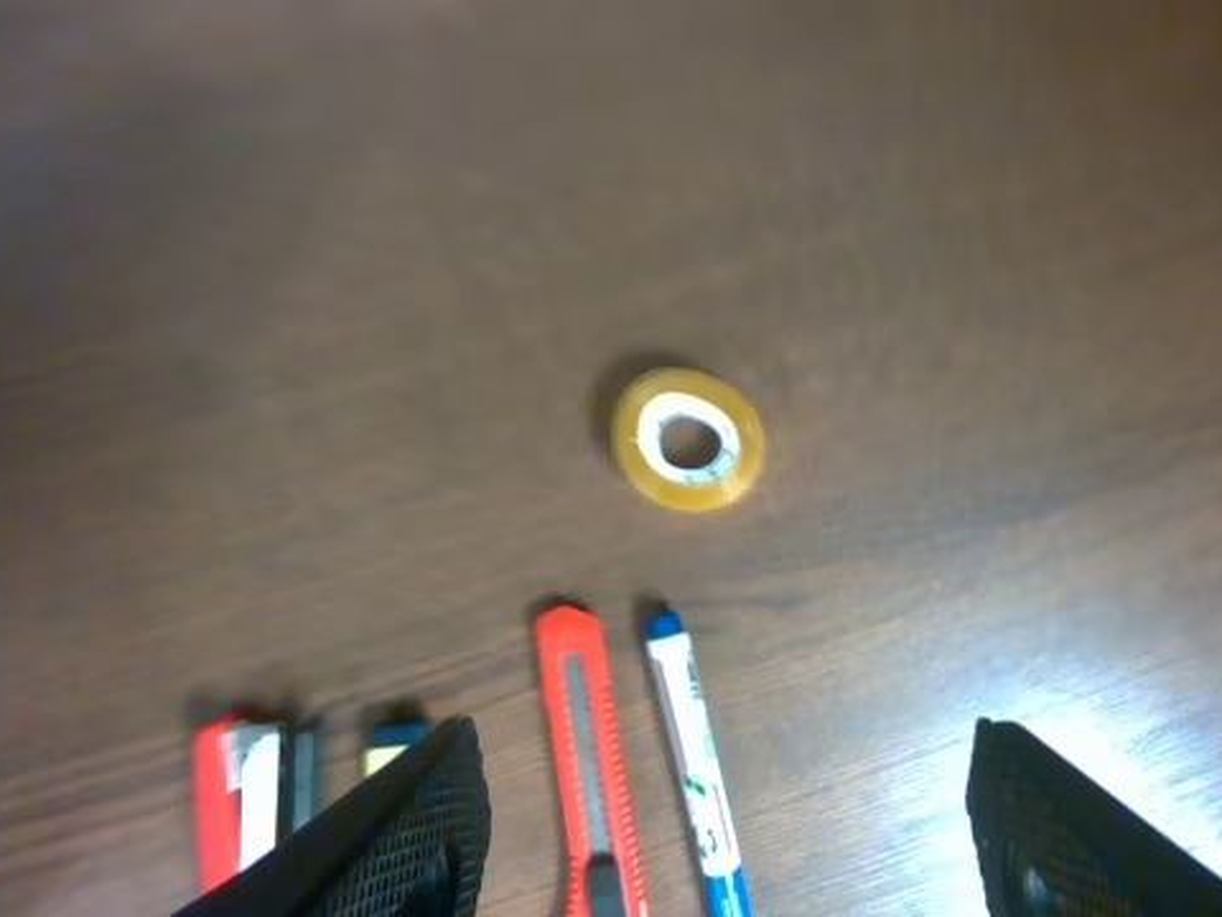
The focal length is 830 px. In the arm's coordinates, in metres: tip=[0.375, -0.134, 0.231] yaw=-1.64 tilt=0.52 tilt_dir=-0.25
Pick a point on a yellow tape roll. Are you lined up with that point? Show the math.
Yellow tape roll: pixel (670, 396)
Spot straight below the gripper: (674, 588)
Offset right in the picture ≈ -0.003 m
Offset up in the picture ≈ 0.075 m
Picture right, in the arm's axes = (cos(yaw), sin(yaw)) = (cos(-1.64), sin(-1.64)) = (-0.069, -0.998)
Picture up, in the arm's axes = (-sin(yaw), cos(yaw)) = (0.998, -0.069)
Move = offset right · picture right + offset up · picture up = -0.003 · (-0.069, -0.998) + 0.075 · (0.998, -0.069) = (0.075, -0.002) m
Goal = tip + move = (0.375, -0.134) + (0.075, -0.002) = (0.450, -0.136) m
Length of the move = √(0.075² + (-0.002)²) = 0.075 m
Lined up (within 0.02 m)? 0.075 ≥ 0.02, so no
